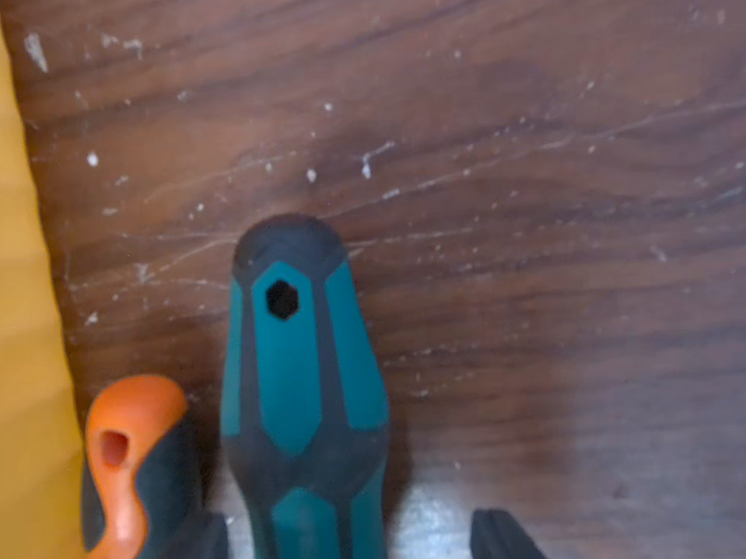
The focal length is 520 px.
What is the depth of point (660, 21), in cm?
9.8
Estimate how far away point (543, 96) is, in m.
0.10
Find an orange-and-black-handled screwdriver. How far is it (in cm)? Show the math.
Pixel: (139, 501)
Edges: (82, 496), (201, 496)
Apparent size = 201 - 82 = 119 px
Actual size ≈ 2.3 cm
Depth = focal length · actual size / apparent size = 520 · 2.3 / 119 = 10.1 cm
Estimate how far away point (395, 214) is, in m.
0.11
